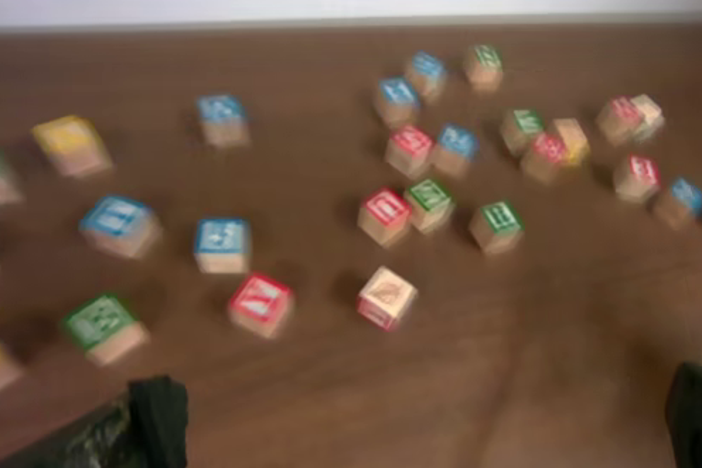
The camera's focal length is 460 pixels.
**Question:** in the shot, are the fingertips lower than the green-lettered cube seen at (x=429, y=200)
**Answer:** Yes.

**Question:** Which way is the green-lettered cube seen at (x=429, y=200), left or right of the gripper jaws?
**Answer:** Right.

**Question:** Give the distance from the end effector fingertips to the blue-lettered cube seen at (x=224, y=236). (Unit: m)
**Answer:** 0.282 metres.

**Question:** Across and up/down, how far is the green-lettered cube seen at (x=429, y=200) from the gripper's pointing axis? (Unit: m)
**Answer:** Right 0.015 metres / down 0.074 metres.

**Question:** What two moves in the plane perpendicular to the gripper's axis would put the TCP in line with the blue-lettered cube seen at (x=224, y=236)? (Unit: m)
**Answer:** Left 0.139 metres / down 0.077 metres.

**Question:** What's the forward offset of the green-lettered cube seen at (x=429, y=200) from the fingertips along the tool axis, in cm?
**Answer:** 29.9 centimetres.

